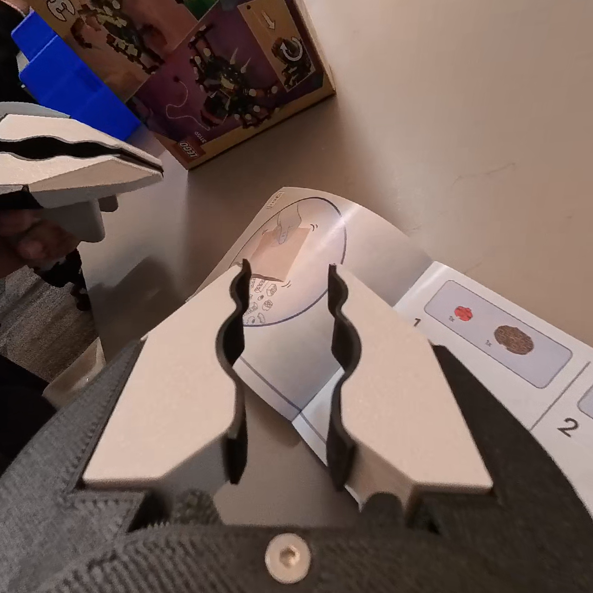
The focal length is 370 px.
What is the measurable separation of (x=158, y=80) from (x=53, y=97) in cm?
16.8

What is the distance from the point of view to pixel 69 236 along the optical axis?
25.6cm

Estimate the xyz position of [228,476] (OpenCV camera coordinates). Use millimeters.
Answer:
(-14, 36, 74)

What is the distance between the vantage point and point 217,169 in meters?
0.309

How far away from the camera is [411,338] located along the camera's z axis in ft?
0.313

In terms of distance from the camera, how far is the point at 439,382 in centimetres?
8.2

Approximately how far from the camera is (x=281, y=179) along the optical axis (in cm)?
26.6

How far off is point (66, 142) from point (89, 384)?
179 mm

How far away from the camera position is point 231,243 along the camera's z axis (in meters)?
0.260

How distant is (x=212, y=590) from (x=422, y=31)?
0.329m

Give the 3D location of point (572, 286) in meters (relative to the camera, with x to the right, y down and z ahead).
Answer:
(0.111, -0.004, 0.154)

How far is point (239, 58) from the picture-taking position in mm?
253

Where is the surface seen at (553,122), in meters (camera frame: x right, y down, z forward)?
(0.127, -0.086, 0.190)

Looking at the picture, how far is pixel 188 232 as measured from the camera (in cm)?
28.9

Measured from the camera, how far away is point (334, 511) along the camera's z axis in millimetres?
156
